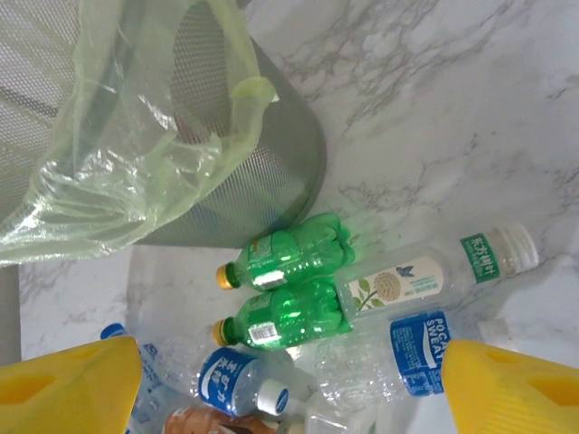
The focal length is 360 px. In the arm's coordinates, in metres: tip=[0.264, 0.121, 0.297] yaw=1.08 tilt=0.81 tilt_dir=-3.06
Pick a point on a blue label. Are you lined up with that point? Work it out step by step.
Blue label: pixel (421, 336)
Where the gripper would land if lowered straight down: (434, 320)
Error right in the picture ≈ -0.010 m
Error up in the picture ≈ -0.012 m
Picture right, in the arm's axes = (cos(yaw), sin(yaw)) = (cos(1.08), sin(1.08)) = (0.471, 0.882)
Picture up, in the arm's axes = (-sin(yaw), cos(yaw)) = (-0.882, 0.471)
Move = error right × picture right + error up × picture up = -0.010 × (0.471, 0.882) + (-0.012) × (-0.882, 0.471) = (0.006, -0.014) m
Goal = tip + move = (0.264, 0.121) + (0.006, -0.014) = (0.270, 0.107) m
Distance to move = √(0.006² + (-0.014)²) = 0.015 m
Lined up (within 0.02 m)? 0.015 < 0.02, so yes
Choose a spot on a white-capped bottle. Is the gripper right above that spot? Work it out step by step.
White-capped bottle: pixel (421, 276)
Where the gripper would land if lowered straight down: (434, 320)
Error right in the picture ≈ -0.006 m
Error up in the picture ≈ 0.037 m
Picture right, in the arm's axes = (cos(yaw), sin(yaw)) = (cos(1.08), sin(1.08)) = (0.471, 0.882)
Picture up, in the arm's axes = (-sin(yaw), cos(yaw)) = (-0.882, 0.471)
Move = error right × picture right + error up × picture up = -0.006 × (0.471, 0.882) + 0.037 × (-0.882, 0.471) = (-0.035, 0.012) m
Goal = tip + move = (0.264, 0.121) + (-0.035, 0.012) = (0.229, 0.133) m
Distance to move = √((-0.035)² + 0.012²) = 0.037 m
Lined up (within 0.02 m)? 0.037 ≥ 0.02, so no
